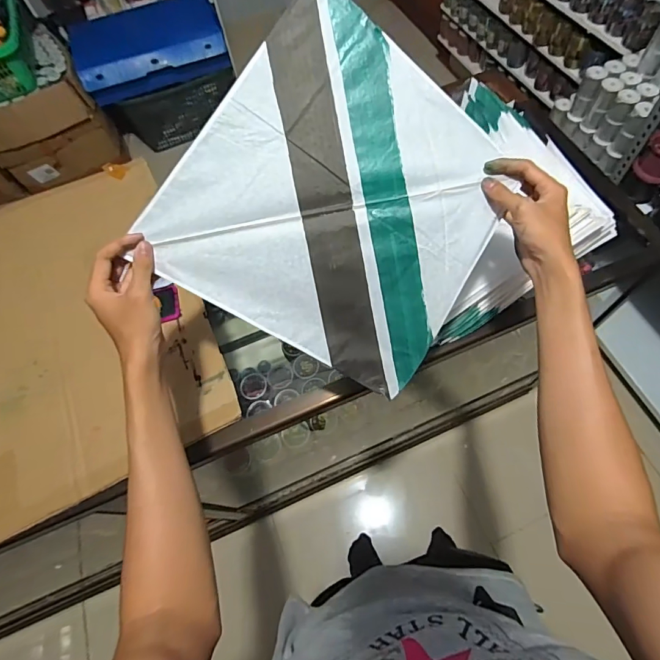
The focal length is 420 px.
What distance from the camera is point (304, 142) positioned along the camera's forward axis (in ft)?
1.471

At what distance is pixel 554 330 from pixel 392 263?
0.616 ft

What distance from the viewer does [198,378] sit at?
26.76 inches

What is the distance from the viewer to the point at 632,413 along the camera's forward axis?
147.4cm

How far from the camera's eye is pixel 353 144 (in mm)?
451

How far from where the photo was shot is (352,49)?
427mm

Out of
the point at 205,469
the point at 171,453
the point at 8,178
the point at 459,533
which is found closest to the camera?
the point at 171,453

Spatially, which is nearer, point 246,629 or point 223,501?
point 223,501

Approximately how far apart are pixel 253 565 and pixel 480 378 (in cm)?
92.2

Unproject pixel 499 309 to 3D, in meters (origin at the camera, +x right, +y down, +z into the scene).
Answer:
(0.271, -0.034, 0.652)

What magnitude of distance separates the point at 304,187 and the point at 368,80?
0.136 meters

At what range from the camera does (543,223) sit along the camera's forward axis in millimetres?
413

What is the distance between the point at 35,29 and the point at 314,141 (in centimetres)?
241.0

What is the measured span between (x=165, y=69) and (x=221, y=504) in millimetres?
1821

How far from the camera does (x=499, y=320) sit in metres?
0.647

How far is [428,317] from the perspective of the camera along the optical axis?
1.649ft

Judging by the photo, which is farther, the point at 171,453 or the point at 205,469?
the point at 205,469

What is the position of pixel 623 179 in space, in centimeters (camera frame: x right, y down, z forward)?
(81.8, -42.0, 109.1)

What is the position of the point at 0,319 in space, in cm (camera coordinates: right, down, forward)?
(-58.4, -2.3, 77.4)

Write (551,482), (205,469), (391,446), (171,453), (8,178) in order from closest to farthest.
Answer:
(551,482)
(171,453)
(205,469)
(391,446)
(8,178)

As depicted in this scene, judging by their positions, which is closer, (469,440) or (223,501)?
(223,501)

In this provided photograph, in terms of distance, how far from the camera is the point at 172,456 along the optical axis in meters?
0.448

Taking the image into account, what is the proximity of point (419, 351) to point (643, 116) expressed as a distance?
99.4 centimetres
